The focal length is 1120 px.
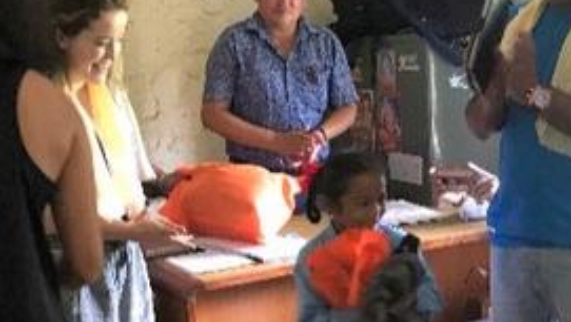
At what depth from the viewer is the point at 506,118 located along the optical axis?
2.65 metres

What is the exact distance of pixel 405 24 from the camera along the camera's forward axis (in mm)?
3790

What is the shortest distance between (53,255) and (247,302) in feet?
3.99

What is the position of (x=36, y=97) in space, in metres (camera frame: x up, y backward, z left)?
(0.10, -1.76, 0.40)

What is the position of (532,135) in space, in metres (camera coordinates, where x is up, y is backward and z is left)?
(0.06, -2.59, -0.56)

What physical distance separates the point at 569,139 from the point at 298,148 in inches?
39.0

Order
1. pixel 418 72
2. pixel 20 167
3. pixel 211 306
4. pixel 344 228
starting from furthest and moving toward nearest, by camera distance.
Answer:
pixel 418 72 > pixel 211 306 > pixel 344 228 > pixel 20 167

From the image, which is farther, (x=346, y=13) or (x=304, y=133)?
(x=346, y=13)

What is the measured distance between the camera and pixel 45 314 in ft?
5.86

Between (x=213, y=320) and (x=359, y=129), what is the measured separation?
1181 mm

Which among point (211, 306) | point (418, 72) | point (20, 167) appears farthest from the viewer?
point (418, 72)

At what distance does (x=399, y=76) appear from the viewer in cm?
380

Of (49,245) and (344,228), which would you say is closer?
(49,245)

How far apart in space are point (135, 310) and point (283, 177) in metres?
0.67

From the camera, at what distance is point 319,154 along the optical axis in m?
3.37

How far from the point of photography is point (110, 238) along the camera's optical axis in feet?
8.20

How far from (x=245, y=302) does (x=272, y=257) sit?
0.17 meters

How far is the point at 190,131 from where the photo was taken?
3.97 m

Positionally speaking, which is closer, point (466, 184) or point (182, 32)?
point (466, 184)

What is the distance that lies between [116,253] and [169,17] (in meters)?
1.49

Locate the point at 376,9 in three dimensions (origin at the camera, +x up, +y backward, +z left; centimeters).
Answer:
(52, -389, -31)

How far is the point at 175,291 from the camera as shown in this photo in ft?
9.59

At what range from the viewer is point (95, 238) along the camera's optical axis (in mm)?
1893
